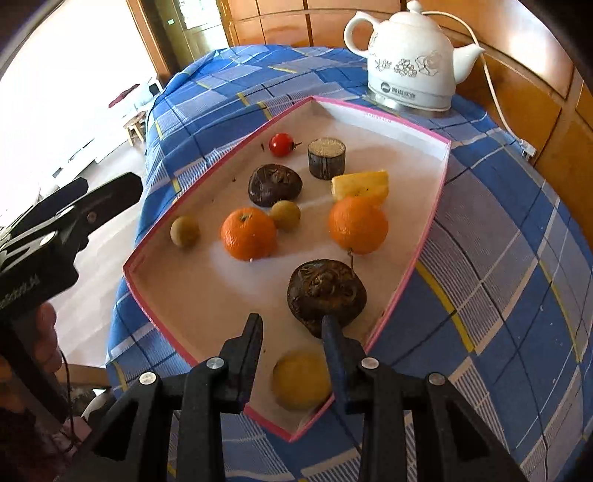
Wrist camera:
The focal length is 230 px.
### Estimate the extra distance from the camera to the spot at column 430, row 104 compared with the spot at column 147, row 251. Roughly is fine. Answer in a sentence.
The offset in depth of the spot at column 430, row 104 relative to the spot at column 147, row 251 is 6 cm.

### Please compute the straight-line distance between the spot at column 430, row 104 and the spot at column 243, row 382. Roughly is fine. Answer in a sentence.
Between the spot at column 430, row 104 and the spot at column 243, row 382, the distance is 38 cm.

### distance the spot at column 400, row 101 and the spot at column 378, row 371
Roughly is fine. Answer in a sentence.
The Euclidean distance from the spot at column 400, row 101 to the spot at column 378, row 371 measures 35 cm.

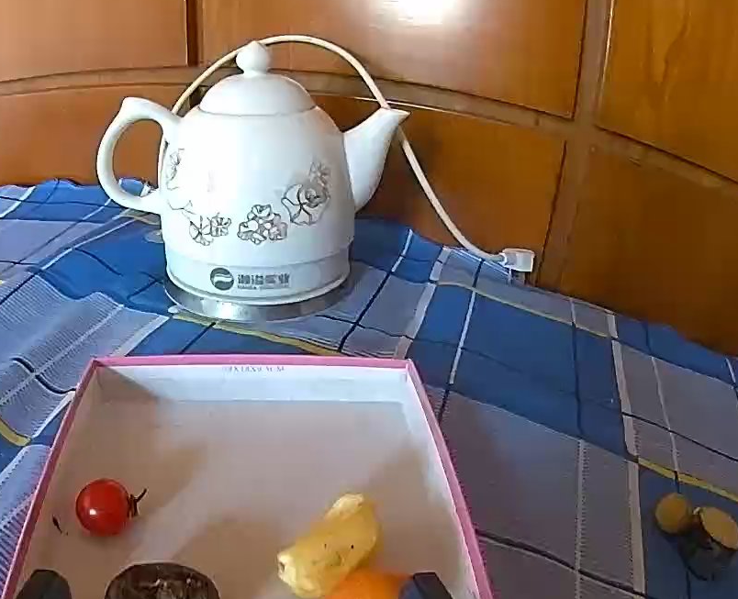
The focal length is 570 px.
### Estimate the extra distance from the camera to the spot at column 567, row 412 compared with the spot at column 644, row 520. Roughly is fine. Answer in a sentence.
The offset in depth of the spot at column 567, row 412 relative to the spot at column 644, row 520 is 7 cm.

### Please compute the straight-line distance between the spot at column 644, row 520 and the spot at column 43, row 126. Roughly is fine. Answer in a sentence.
Between the spot at column 644, row 520 and the spot at column 43, row 126, the distance is 73 cm.

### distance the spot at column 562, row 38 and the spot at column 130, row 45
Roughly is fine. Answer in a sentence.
The Euclidean distance from the spot at column 562, row 38 to the spot at column 130, row 45 measures 43 cm.

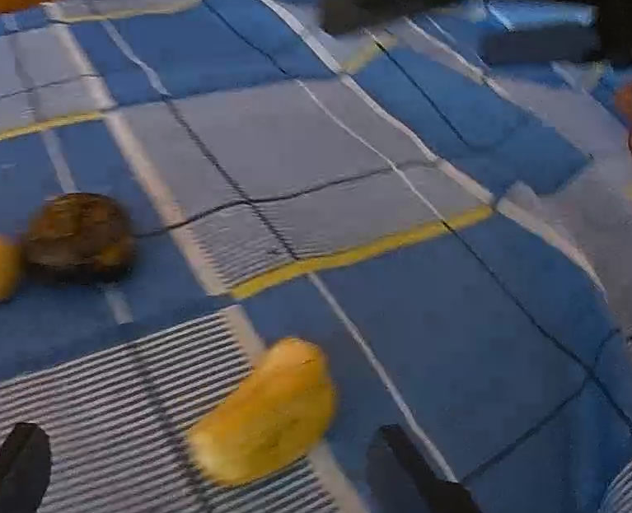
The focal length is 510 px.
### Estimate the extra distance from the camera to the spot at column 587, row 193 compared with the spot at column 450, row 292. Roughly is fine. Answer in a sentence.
The offset in depth of the spot at column 587, row 193 relative to the spot at column 450, row 292 is 8 cm.

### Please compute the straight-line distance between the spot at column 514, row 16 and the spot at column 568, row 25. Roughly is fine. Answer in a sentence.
Between the spot at column 514, row 16 and the spot at column 568, row 25, the distance is 44 cm.

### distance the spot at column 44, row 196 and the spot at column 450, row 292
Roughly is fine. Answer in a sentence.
The Euclidean distance from the spot at column 44, row 196 to the spot at column 450, row 292 measures 19 cm.

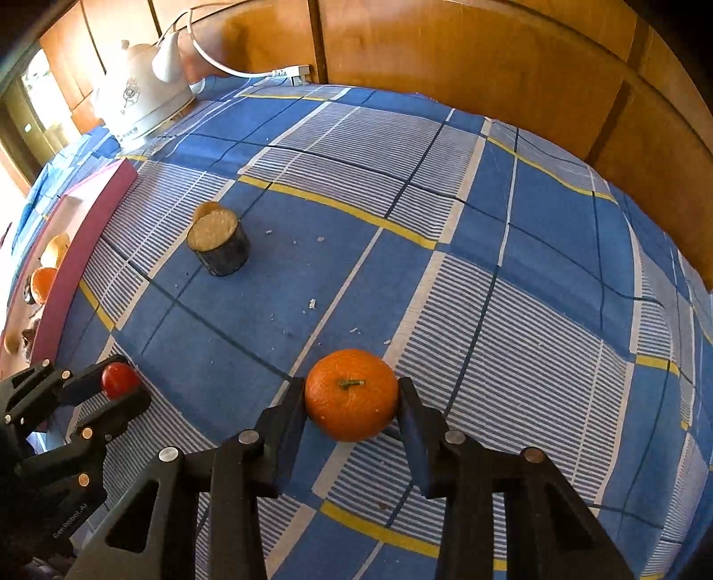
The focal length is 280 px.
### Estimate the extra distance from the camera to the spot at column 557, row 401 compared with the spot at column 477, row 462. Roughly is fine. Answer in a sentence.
The offset in depth of the spot at column 557, row 401 relative to the spot at column 477, row 462 is 5 cm.

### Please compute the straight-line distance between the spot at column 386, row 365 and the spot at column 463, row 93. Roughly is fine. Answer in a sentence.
Between the spot at column 386, row 365 and the spot at column 463, row 93, the distance is 33 cm.

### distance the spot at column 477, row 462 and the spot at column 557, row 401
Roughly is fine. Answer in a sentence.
The Euclidean distance from the spot at column 477, row 462 to the spot at column 557, row 401 measures 9 cm.

